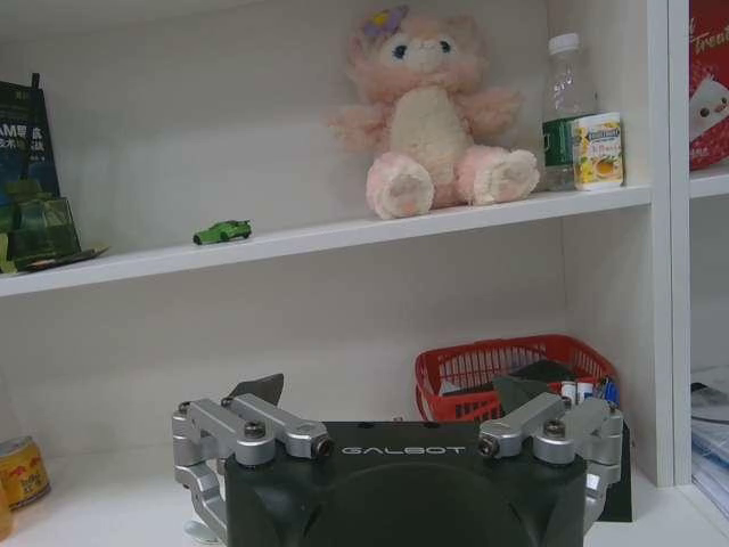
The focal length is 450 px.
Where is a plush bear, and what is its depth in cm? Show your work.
Location: (416, 67)
Edge pixels: (337, 134), (507, 90)
Span in pixels = sqrt((507 - 337)^2 + (134 - 90)^2) = 176 px
Physical span ≈ 22.3 cm
Depth = focal length * physical span / span in pixels = 450 * 22.3 / 176 = 57.0 cm
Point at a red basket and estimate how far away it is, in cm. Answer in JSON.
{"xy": [472, 365], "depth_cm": 73.1}
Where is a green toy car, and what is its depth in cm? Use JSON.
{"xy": [221, 233], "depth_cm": 54.1}
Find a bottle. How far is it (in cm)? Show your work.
Location: (571, 97)
Edge pixels: (543, 110), (593, 113)
Span in pixels = sqrt((593 - 543)^2 + (113 - 110)^2) = 50 px
Physical span ≈ 5.6 cm
Depth = focal length * physical span / span in pixels = 450 * 5.6 / 50 = 50.4 cm
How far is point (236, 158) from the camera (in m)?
0.688
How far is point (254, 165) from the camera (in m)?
0.689
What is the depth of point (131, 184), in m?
0.701
